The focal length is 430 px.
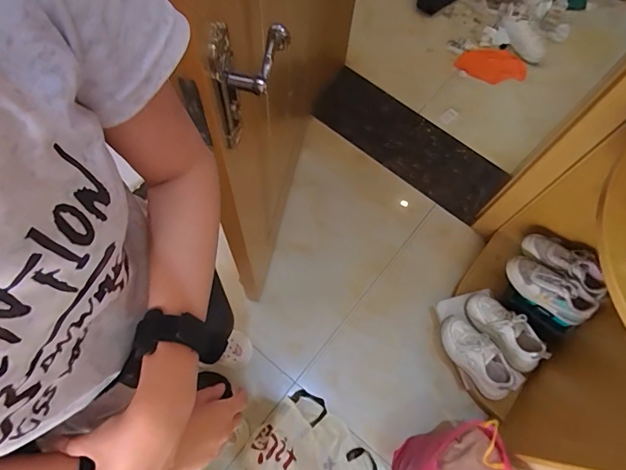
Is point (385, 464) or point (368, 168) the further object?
point (368, 168)

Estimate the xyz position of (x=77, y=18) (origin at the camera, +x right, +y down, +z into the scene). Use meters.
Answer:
(-0.120, -0.111, 0.217)

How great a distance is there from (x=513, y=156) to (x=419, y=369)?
0.800m

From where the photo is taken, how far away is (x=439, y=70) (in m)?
1.627

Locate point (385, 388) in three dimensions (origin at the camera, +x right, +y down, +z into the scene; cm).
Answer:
(21.8, 46.1, 127.9)

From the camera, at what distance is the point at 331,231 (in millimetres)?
1438

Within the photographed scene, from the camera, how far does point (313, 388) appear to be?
4.084 ft

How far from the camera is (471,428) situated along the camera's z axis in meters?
0.988

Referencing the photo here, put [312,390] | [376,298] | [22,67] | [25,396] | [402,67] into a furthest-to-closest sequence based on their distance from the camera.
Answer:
[402,67]
[376,298]
[312,390]
[25,396]
[22,67]

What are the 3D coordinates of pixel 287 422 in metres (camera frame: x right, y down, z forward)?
(-0.063, 0.452, 1.029)

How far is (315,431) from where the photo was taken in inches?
44.06

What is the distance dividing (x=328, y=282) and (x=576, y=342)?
2.368 feet

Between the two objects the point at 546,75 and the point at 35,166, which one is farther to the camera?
the point at 546,75

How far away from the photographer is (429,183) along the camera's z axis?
1.489m

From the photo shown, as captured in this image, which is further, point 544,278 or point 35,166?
point 544,278

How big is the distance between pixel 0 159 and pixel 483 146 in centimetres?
157.4

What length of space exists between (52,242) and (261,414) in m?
1.081

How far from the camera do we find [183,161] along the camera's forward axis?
1.184 ft

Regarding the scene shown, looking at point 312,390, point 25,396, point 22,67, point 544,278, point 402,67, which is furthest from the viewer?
point 402,67

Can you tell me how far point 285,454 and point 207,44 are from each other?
910 millimetres

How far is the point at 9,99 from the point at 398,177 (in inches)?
54.37

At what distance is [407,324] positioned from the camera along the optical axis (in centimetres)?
135.7

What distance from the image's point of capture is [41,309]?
0.771 feet
